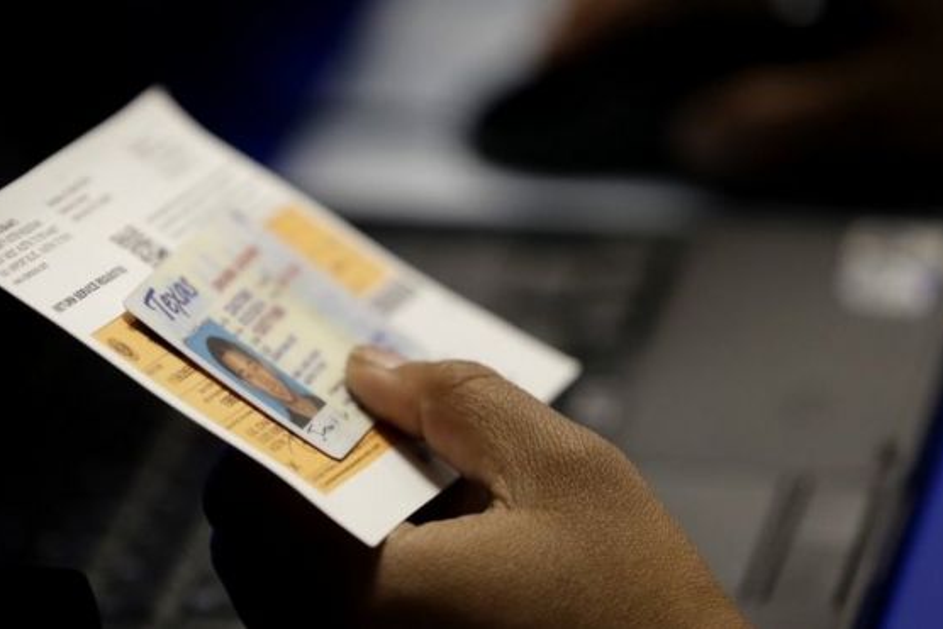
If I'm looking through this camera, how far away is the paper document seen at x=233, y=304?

47.6 centimetres.

